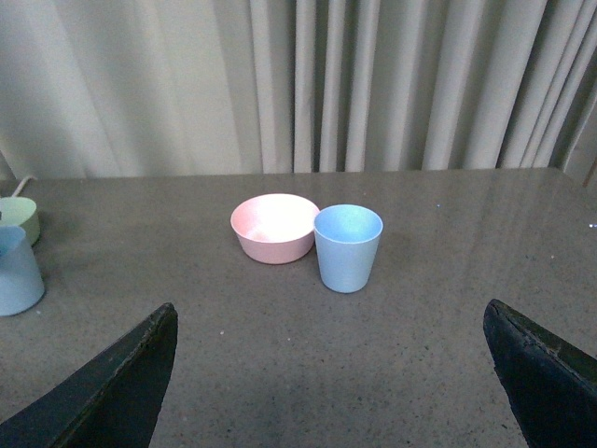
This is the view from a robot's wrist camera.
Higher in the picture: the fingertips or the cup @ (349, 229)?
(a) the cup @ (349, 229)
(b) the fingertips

a

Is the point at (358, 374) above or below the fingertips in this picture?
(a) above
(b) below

b

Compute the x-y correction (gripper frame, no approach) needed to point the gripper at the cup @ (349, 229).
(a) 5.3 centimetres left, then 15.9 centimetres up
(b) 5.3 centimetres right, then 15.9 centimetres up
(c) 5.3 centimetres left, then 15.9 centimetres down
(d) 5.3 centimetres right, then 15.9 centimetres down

d

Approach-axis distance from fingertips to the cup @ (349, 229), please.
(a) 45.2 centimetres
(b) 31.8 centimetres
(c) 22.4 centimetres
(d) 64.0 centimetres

b

